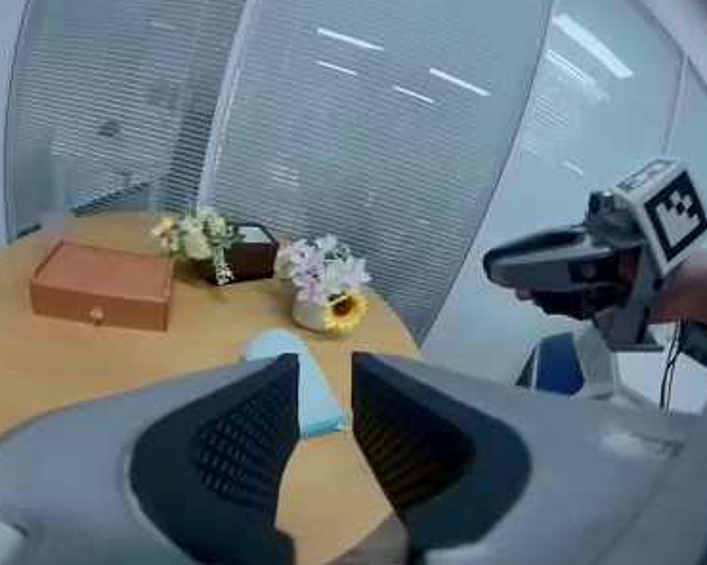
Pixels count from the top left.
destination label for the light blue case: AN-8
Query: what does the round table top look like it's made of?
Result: it looks like it's made of light wood or a wood-look laminate.
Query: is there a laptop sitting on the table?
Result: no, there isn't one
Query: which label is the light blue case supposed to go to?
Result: it's supposed to go to AN-8.
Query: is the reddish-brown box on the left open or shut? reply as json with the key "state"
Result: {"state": "shut"}
Query: Let me know the depth of the pouch seen at 278,346. [millimeters] Roughly is fine. Leave out the unit.
Result: 502
